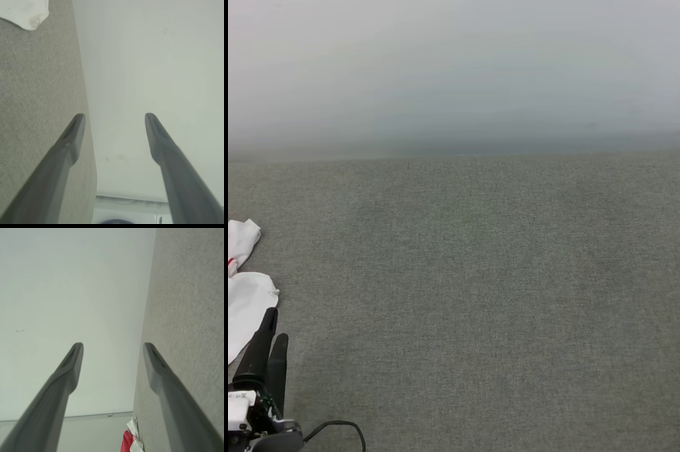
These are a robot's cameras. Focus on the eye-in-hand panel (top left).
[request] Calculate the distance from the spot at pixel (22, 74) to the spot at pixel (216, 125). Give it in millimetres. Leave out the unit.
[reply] 818
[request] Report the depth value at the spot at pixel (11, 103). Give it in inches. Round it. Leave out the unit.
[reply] 6
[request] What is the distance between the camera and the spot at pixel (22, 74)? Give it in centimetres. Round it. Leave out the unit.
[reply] 17
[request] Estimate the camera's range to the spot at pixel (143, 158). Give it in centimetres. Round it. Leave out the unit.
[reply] 95
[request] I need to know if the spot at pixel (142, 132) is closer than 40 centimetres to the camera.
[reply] No
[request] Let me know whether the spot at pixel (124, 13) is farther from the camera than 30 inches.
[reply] No
